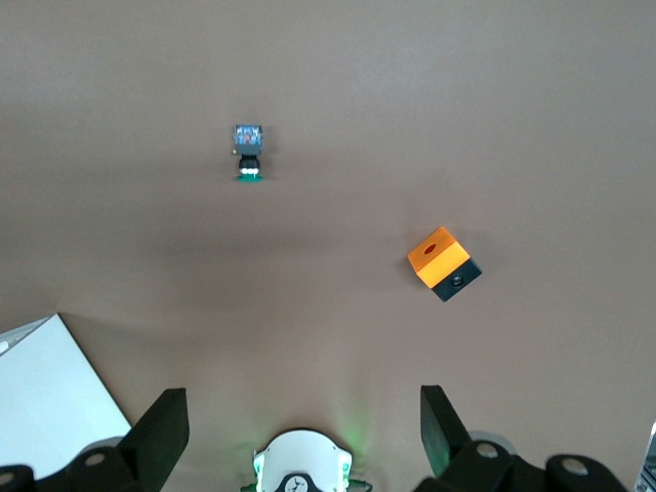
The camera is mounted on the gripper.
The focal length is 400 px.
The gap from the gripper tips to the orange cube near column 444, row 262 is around 42.6 cm.
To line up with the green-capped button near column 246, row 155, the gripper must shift left.
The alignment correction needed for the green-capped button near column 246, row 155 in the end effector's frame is 10.3 cm to the left and 14.3 cm up.
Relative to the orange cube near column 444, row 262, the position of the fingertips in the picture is lower.
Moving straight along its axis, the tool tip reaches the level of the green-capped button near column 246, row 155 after 41.2 cm.
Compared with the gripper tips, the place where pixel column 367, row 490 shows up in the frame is lower.
